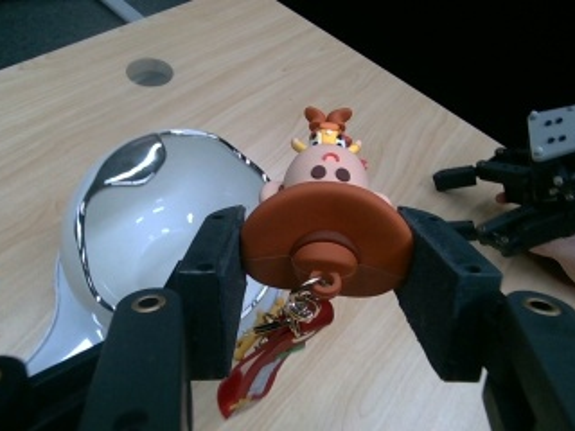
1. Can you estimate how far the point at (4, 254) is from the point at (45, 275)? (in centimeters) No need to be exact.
Approx. 4 cm
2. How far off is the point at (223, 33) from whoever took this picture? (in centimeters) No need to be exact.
Approx. 49 cm
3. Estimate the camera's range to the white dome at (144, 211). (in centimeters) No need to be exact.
Approx. 28 cm
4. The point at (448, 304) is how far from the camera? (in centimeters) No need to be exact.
Approx. 8 cm
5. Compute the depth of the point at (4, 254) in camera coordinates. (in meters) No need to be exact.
Approx. 0.28 m
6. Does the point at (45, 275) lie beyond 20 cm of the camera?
Yes
